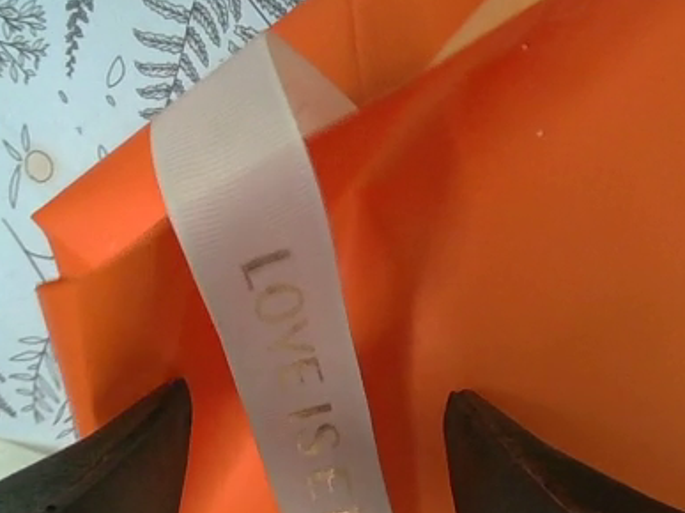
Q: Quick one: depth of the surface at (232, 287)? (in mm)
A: 114
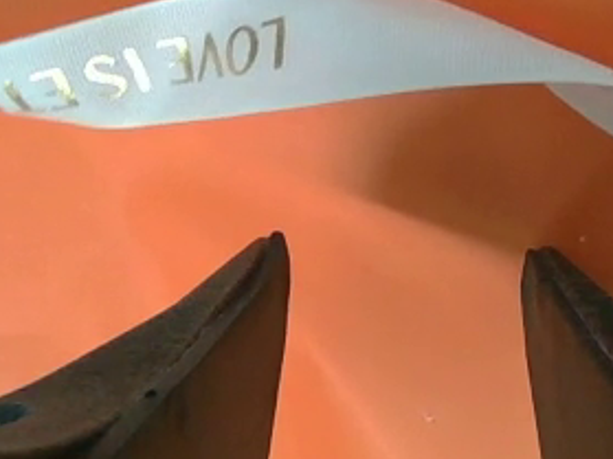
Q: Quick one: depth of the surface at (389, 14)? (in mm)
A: 141
